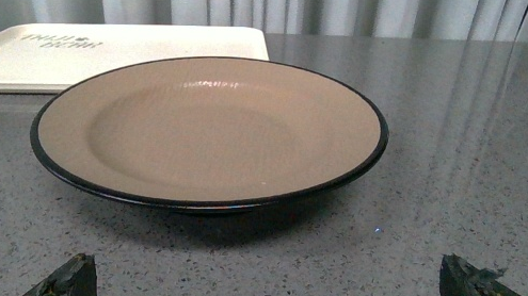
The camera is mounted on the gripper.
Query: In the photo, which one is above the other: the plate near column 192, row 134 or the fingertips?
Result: The plate near column 192, row 134 appears above the fingertips in the photo.
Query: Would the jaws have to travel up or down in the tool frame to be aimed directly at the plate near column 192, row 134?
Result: Shift down.
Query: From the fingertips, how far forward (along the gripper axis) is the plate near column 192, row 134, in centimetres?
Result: That'd be 21.6 cm.
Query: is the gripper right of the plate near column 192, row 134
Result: yes
